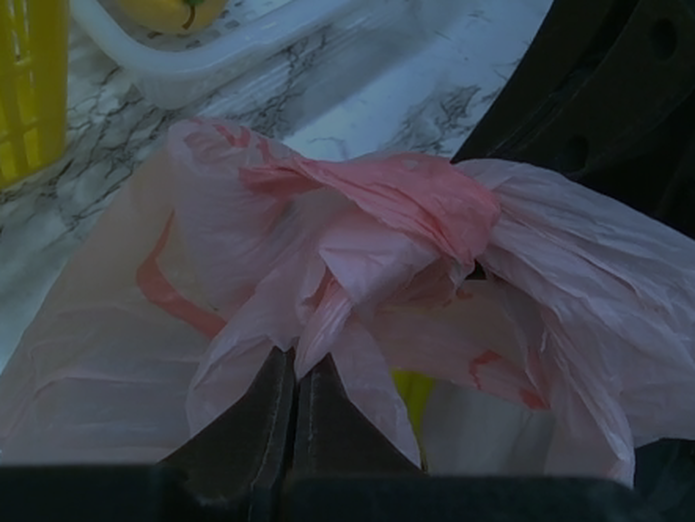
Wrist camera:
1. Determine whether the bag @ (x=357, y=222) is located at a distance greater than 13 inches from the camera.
no
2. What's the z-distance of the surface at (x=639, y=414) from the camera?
Around 6.5 inches.
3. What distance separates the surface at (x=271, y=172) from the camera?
Somewhere near 5.9 inches.
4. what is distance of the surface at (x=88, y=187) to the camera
Looks like 14.0 inches.
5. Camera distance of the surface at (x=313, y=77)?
16.8 inches.
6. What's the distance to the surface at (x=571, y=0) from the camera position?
5.7 inches or so.
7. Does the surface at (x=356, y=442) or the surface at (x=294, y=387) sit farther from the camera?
The surface at (x=294, y=387) is further away.
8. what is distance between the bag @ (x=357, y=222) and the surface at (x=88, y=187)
Straight line: 10.6 inches.
